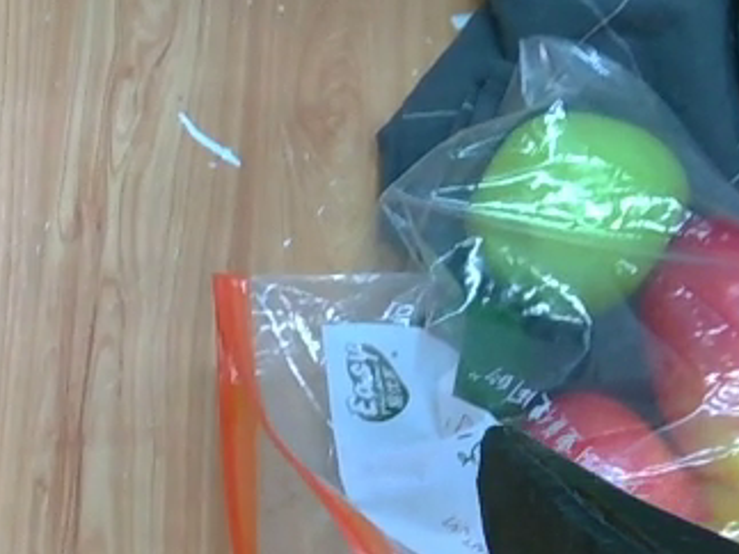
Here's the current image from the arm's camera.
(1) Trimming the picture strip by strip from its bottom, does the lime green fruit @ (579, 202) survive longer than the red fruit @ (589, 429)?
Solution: yes
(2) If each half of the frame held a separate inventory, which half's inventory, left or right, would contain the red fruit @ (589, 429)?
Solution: right
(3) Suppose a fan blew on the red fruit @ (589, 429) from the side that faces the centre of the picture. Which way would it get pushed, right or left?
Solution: right
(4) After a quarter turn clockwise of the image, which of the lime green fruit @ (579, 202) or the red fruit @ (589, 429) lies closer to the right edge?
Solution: the lime green fruit
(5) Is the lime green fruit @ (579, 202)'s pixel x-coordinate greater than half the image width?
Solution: yes
